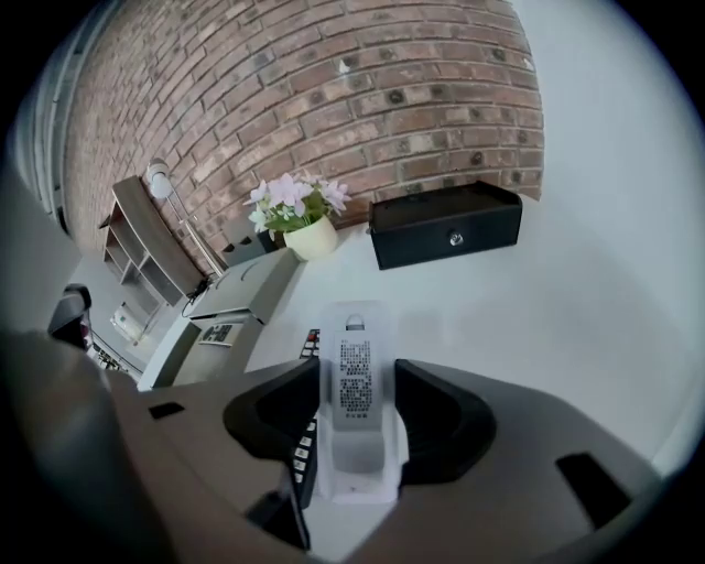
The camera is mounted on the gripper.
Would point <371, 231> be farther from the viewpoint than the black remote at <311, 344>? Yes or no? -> yes
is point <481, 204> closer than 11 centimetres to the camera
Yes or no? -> no
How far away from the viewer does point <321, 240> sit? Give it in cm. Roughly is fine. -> 37 centimetres
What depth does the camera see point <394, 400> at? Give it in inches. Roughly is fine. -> 4 inches
